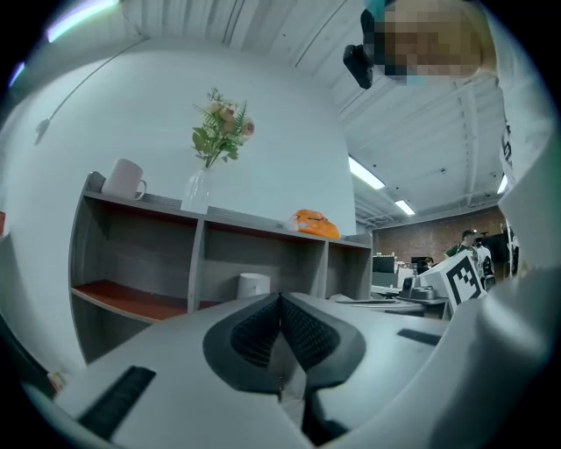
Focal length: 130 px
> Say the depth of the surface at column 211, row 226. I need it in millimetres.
The camera is 293 mm from the surface at column 211, row 226.
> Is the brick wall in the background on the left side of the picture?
No, it is on the right side.
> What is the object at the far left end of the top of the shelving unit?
It is a mug with a handle.
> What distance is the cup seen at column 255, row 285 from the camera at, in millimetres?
Approximately 293 mm.
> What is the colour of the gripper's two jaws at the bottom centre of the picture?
Black or dark grey.
